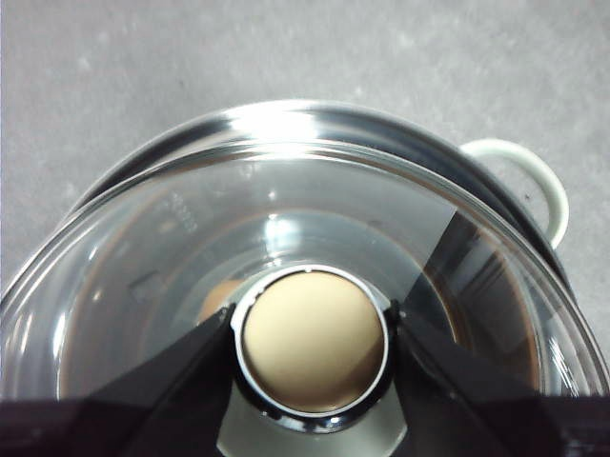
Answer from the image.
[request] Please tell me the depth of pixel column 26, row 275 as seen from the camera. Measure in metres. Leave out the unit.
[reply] 0.16
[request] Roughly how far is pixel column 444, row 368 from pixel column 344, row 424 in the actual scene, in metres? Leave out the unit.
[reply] 0.03
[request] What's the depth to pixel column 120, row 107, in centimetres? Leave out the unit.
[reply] 38
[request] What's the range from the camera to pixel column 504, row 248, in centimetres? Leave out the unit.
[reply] 17
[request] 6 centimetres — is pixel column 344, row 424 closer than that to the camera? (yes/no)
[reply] no
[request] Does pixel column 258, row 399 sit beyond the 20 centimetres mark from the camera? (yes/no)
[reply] no
